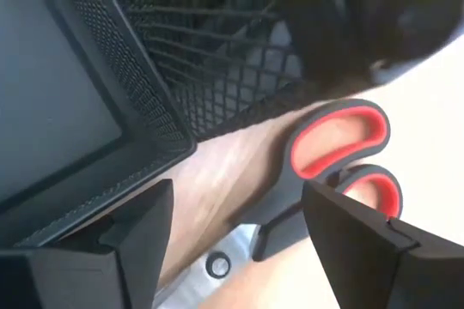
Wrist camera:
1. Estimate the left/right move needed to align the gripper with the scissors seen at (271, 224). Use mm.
Right 17 millimetres
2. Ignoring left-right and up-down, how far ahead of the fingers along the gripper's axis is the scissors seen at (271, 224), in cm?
1 centimetre
